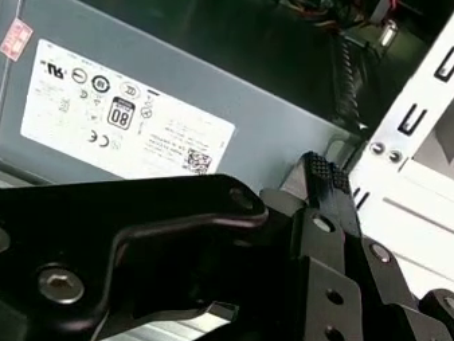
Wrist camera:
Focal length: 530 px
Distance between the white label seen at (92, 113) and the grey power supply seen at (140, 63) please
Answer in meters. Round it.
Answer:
Approx. 0.03 m
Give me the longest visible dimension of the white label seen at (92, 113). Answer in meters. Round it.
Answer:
Approx. 0.08 m
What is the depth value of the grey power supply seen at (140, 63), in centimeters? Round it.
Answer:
Approx. 19 cm
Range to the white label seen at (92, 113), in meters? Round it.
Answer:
Approx. 0.21 m
